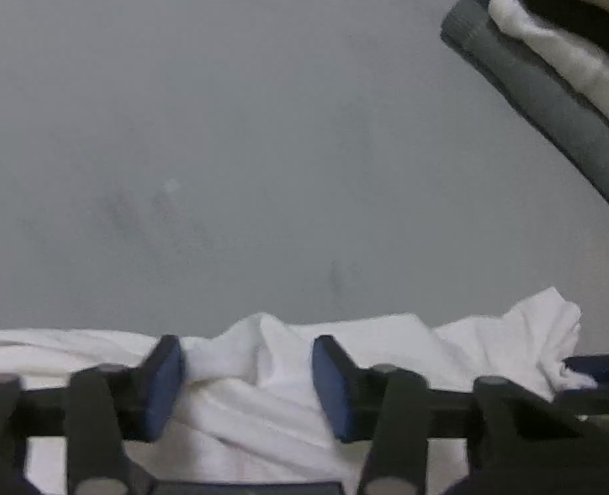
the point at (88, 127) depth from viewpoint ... 21.0 centimetres
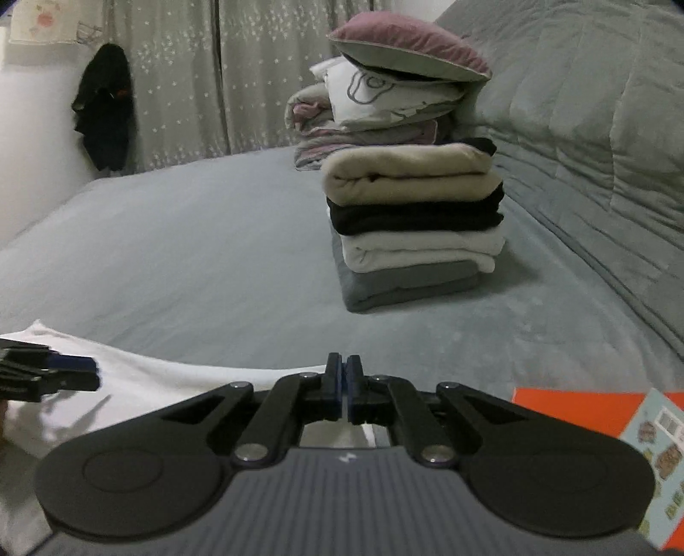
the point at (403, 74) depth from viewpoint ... 69.5 centimetres
